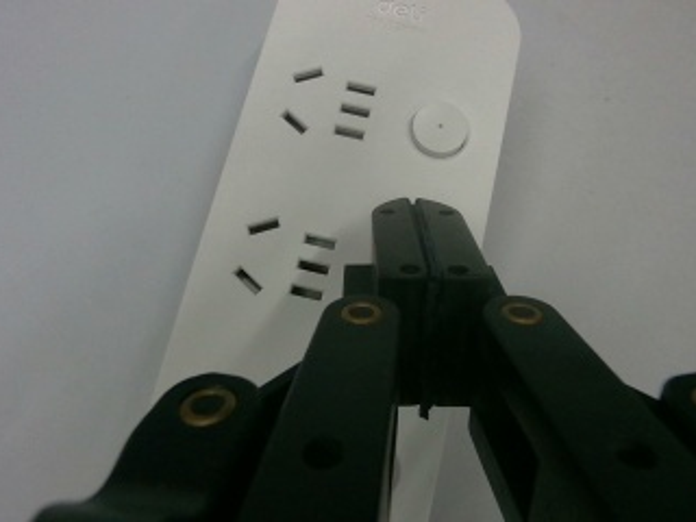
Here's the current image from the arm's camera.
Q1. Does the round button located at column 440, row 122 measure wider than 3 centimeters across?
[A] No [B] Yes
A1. A

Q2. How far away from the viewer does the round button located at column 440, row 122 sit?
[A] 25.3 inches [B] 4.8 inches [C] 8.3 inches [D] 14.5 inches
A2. B

